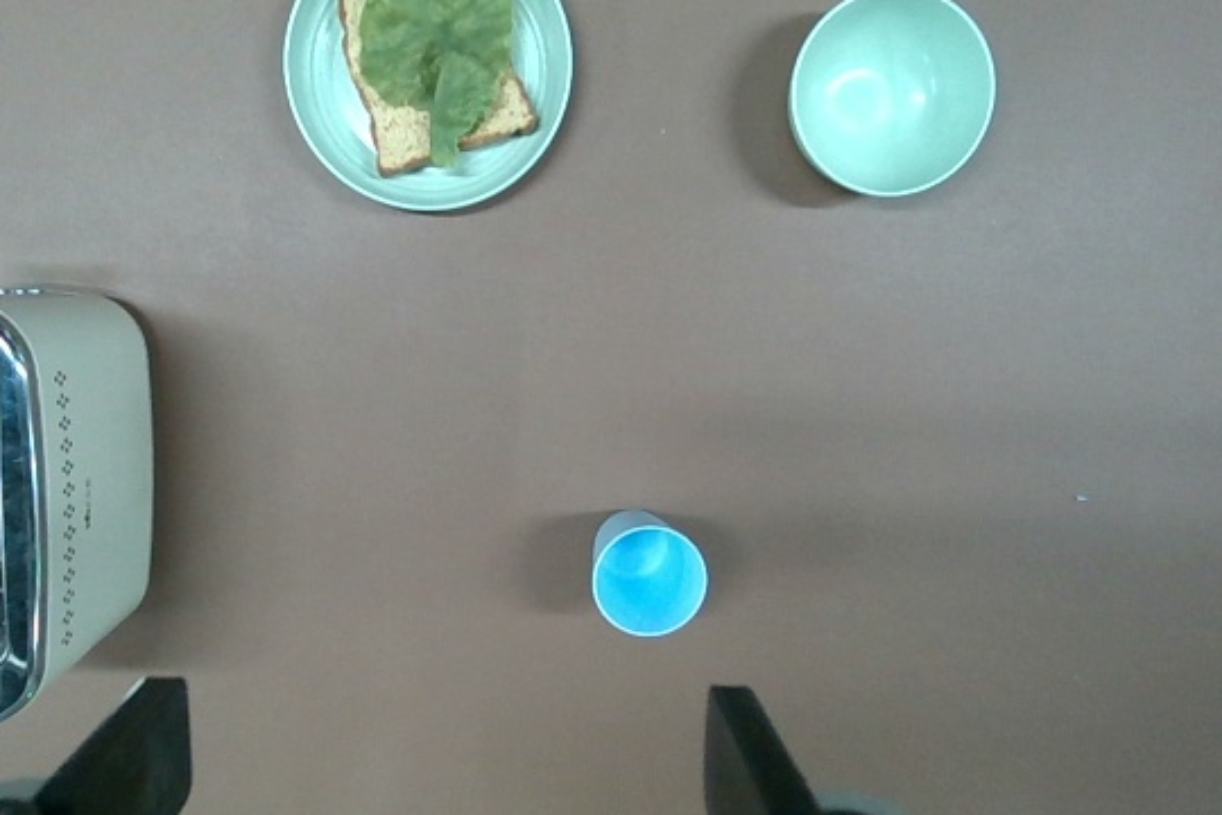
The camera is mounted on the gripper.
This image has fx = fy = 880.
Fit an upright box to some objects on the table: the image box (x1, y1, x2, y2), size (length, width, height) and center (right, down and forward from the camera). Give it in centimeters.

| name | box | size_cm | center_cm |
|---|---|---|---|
| blue cup | [593, 509, 708, 636] | [7.8, 7.4, 7.3] | [2.3, 11.1, 64.4] |

